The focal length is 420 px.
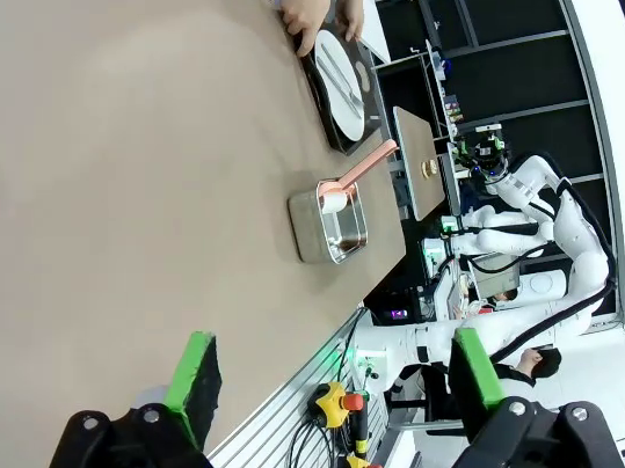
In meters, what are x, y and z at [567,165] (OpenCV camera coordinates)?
(2.877, -0.770, 4.114)

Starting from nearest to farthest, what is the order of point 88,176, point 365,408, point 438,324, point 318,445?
point 88,176 < point 318,445 < point 365,408 < point 438,324

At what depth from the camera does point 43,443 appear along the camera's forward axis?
0.231 m

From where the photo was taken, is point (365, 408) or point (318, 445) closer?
point (318, 445)

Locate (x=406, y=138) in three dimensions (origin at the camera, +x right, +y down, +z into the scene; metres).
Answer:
(0.484, -0.495, 2.106)

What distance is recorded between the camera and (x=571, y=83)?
12.681 feet

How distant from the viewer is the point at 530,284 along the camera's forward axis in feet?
12.963

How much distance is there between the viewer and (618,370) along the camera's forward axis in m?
3.188

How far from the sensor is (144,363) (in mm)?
338

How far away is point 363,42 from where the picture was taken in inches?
51.25

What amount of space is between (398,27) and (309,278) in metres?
4.468

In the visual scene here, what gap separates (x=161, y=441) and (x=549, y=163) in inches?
51.51

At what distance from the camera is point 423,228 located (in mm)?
2168

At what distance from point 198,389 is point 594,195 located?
5102 mm

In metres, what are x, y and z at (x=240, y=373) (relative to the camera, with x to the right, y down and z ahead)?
(-0.082, 0.157, 0.454)

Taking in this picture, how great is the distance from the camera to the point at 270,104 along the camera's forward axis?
24.62 inches

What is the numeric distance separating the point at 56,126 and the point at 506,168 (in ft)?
3.848

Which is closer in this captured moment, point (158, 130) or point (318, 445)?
point (158, 130)

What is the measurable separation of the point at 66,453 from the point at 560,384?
4.377 metres

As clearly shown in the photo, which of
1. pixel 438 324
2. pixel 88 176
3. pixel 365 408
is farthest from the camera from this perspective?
pixel 438 324

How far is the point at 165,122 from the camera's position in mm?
410

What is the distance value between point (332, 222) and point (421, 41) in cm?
424.8
